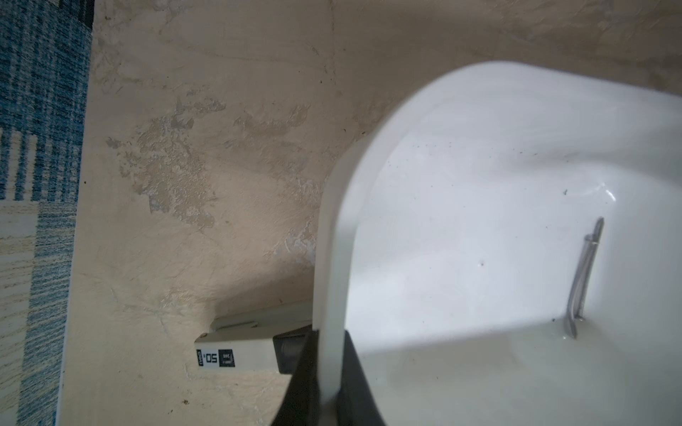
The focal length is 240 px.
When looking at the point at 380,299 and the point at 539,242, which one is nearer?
the point at 380,299

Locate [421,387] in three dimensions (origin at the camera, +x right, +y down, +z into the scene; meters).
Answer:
(0.055, 0.103, 0.145)

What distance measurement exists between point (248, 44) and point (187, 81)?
71mm

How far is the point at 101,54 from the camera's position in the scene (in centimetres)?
25.3

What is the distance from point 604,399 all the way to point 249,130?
12.78 inches

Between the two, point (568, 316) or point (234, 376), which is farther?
point (234, 376)

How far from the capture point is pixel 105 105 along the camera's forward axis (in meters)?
0.25

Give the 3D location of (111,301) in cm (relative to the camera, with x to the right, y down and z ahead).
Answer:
(-23.2, 9.3, 25.0)

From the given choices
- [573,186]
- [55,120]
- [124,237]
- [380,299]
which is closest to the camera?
[380,299]

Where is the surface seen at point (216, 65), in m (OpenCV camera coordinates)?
(-0.113, -0.131, 0.235)

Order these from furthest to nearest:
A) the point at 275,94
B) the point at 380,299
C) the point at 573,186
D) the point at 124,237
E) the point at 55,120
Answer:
the point at 55,120, the point at 124,237, the point at 275,94, the point at 573,186, the point at 380,299

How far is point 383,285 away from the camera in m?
0.14

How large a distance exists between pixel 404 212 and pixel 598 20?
22.8 centimetres

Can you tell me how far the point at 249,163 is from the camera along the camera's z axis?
0.23 meters

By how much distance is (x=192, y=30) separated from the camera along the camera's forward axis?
23.9 centimetres

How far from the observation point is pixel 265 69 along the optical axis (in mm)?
228

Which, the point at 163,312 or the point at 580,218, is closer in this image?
the point at 580,218

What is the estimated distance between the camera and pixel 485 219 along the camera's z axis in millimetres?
155

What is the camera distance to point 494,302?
168 mm

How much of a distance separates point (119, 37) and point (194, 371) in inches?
13.07

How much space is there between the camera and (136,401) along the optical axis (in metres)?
0.24

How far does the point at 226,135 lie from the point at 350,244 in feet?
0.69

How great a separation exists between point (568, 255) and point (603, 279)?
3.6 cm
